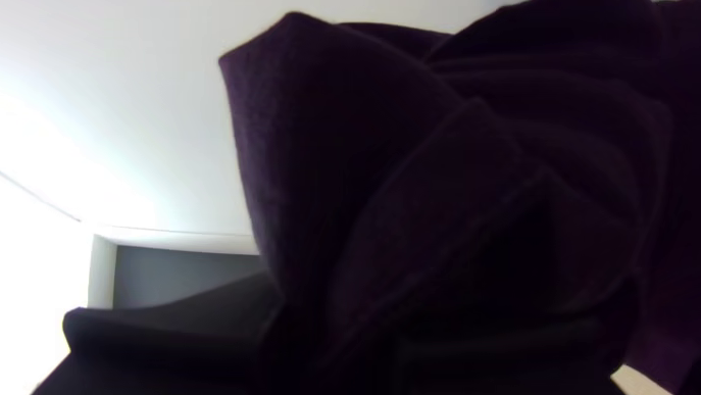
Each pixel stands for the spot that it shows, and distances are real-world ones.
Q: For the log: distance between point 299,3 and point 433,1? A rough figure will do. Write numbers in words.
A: six inches
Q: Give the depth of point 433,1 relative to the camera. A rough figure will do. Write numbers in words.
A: thirteen inches
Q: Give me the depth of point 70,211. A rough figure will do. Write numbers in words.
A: forty-five inches
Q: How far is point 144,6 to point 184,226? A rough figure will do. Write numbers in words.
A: forty-three inches
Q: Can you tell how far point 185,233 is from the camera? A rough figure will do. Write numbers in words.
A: fifty-four inches
